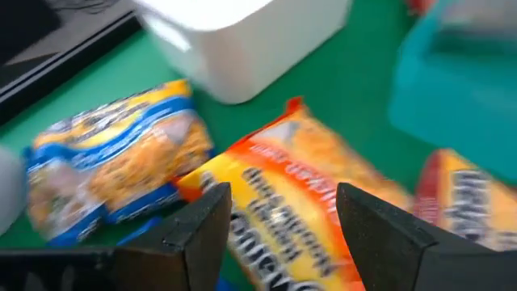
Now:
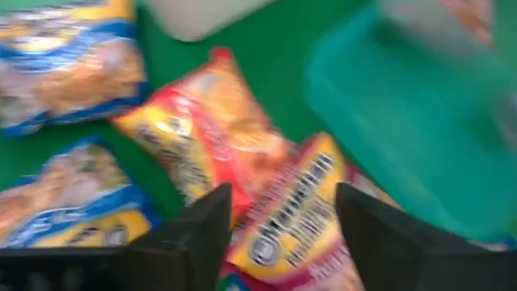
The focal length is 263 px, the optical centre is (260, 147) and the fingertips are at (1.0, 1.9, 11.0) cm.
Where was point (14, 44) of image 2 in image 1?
[71, 143]
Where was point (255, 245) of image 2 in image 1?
out of view
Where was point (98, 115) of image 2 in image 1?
[162, 198]
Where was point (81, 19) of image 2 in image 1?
[138, 104]
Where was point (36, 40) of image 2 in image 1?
[94, 135]
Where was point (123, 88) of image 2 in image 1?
[191, 159]
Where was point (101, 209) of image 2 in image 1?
out of view
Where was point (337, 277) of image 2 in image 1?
out of view
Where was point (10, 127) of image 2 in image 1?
[55, 237]
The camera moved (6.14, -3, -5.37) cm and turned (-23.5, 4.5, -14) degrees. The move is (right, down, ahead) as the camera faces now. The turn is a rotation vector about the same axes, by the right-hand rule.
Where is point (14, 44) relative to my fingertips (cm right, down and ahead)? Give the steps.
Match in image 1: (71, 143)
Lens distortion: small
Corrected for the turn = (71, 143) rotated by (23.5, -4.5, 14) degrees = (29, -38)
Disparity in y = -38 - 44 = -82 px
Pixels from centre = -38 - 147 = -185 px
Depth = (focal length × move down - pixels from centre × move ahead) / disparity = (263 × (-3) - (-185) × (-5.37)) / (-82) = (-789 - 993.45) / (-82) = -1782.45 / (-82) = 21.7 cm
Right of the camera ≈ -20.6 cm
Down from the camera ≈ -8.7 cm
From the fingertips = (right, down, depth) - fingertips = (-20.6, -8.7, 21.7) - (1.0, 1.9, 11.0) = (-21.6, -10.6, 10.7) cm
Between the fingers? no
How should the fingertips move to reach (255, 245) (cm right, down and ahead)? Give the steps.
Match in image 1: out of view, so can't triangulate
Depth ≈ 20.8 cm
Right of the camera = (x - centre x) × depth / focal length = (255 - 260) × 20.8 / 263 = -0.4 cm
Down from the camera = (y - centre y) × depth / focal length = (245 - 147) × 20.8 / 263 = 7.8 cm
From the fingertips = (right, down, depth) - fingertips = (-0.4, 7.8, 20.8) - (1.0, 1.9, 11.0) = (-1.4, 5.9, 9.8) cm
Between the fingers? no
